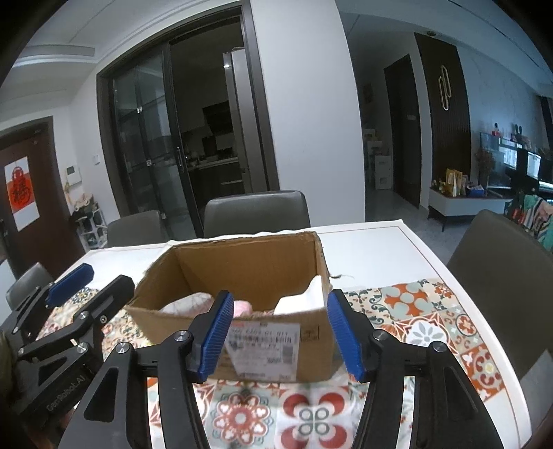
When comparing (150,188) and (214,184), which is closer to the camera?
(150,188)

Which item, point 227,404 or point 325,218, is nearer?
point 227,404

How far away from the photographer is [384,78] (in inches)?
93.34

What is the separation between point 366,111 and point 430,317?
3809 mm

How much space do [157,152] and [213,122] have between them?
2.016 meters

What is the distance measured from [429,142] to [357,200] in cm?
144.8

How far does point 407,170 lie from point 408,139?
45.3cm

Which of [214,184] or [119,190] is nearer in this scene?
[119,190]

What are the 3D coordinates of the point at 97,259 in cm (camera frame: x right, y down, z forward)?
(-79.8, 9.4, 67.7)

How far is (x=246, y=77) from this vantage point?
1.185 metres

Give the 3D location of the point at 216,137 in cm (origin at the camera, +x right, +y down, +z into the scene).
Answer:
(-110.6, -174.3, 330.9)

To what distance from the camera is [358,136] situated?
3.919ft

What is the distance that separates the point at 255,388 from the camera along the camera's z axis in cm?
23.2

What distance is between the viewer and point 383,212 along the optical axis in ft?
7.905

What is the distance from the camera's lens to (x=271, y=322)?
0.167 m

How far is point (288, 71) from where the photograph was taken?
1033 millimetres

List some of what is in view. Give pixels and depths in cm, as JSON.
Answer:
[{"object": "table", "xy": [380, 249], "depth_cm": 48.2}]

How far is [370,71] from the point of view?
2447mm
